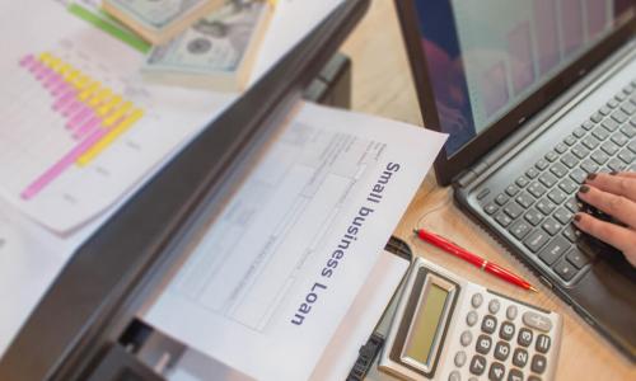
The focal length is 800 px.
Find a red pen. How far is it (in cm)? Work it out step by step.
Pixel: (473, 259)
Edges: (414, 230), (537, 291)
Size in pixels = √((537 - 414)² + (291 - 230)²) = 137 px
Physical size ≈ 13.2 cm
Depth = focal length × physical size / size in pixels = 800 × 13.2 / 137 = 77.1 cm
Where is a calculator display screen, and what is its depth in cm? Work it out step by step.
Pixel: (426, 324)
Edges: (415, 360), (438, 286)
Size in pixels = √((438 - 415)² + (360 - 286)²) = 77 px
Physical size ≈ 7.0 cm
Depth = focal length × physical size / size in pixels = 800 × 7.0 / 77 = 72.7 cm
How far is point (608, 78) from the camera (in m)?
0.87
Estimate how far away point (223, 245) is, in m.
0.76
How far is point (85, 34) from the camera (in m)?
0.75
